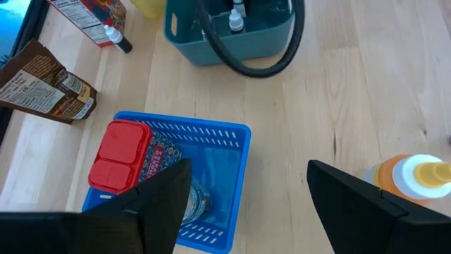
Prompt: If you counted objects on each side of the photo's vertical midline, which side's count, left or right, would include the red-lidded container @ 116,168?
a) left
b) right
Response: a) left

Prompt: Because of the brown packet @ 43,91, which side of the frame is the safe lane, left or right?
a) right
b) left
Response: a) right

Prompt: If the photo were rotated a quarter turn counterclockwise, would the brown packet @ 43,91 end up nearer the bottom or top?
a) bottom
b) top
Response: a) bottom

